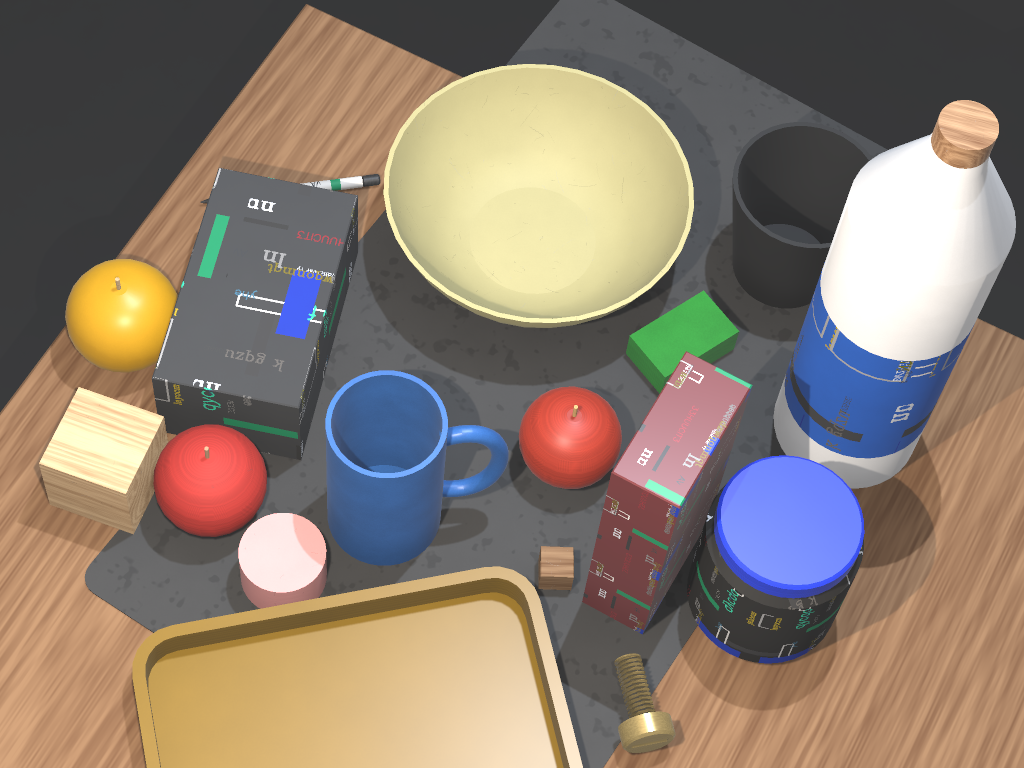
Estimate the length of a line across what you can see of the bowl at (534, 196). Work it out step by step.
Actual size ≈ 18.9 cm
Endpoints: (384, 196), (693, 196)
Size in the image = 693 - 384 = 309 px
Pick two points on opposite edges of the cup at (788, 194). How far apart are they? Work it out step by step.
Actual size ≈ 11.4 cm
Endpoints: (747, 292), (819, 124)
Size in the image = √((819 - 747)² + (292 - 124)²) = 183 px
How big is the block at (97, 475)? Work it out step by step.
Actual size ≈ 7.2 cm
Endpoints: (83, 516), (123, 402)
Size in the image = √((123 - 83)² + (516 - 402)²) = 121 px
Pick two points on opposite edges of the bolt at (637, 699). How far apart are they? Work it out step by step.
Actual size ≈ 5.4 cm
Endpoints: (625, 655), (651, 750)
Size in the image = √((651 - 625)² + (750 - 655)²) = 98 px
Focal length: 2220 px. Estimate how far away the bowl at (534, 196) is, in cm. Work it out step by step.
Distance from the camera = focal length · actual size / size in the image = 2220 · 18.9 / 309 = 135.8 cm
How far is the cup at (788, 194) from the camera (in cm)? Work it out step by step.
Distance from the camera = focal length · actual size / size in the image = 2220 · 11.4 / 183 = 138.3 cm
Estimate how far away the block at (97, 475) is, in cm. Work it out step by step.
Distance from the camera = focal length · actual size / size in the image = 2220 · 7.2 / 121 = 132.1 cm
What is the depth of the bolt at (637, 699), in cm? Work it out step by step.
Distance from the camera = focal length · actual size / size in the image = 2220 · 5.4 / 98 = 122.3 cm
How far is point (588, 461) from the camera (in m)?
1.28
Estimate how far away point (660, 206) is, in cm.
138.4
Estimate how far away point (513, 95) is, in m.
1.41
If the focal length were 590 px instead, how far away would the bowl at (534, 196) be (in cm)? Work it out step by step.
Distance from the camera = focal length · actual size / size in the image = 590 · 18.9 / 309 = 36.1 cm
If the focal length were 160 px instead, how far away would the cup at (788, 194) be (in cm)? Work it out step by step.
Distance from the camera = focal length · actual size / size in the image = 160 · 11.4 / 183 = 10.0 cm
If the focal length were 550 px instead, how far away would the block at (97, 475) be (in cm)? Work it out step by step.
Distance from the camera = focal length · actual size / size in the image = 550 · 7.2 / 121 = 32.7 cm
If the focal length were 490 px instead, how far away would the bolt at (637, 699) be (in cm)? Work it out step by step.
Distance from the camera = focal length · actual size / size in the image = 490 · 5.4 / 98 = 27.0 cm
